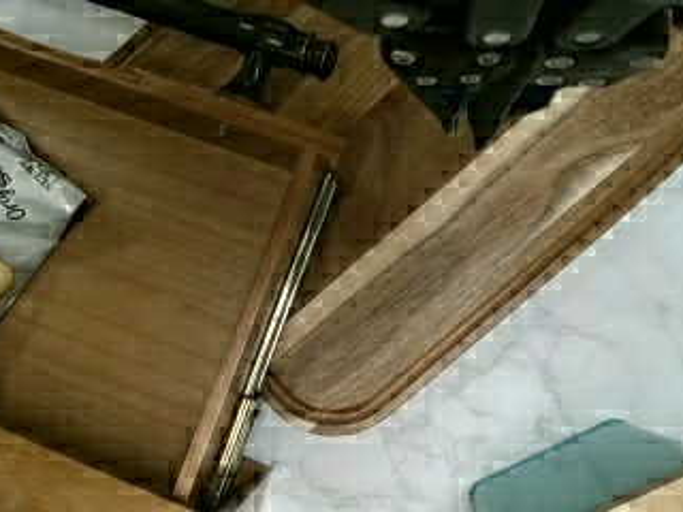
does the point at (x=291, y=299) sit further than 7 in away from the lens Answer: Yep
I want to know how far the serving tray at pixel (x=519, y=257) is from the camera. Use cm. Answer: 43.0
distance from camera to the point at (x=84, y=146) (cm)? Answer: 44.8
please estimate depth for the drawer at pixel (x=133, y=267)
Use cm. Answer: 43.8
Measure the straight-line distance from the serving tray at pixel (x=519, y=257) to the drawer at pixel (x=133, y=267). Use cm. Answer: 25.5
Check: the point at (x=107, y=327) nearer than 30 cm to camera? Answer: Nope
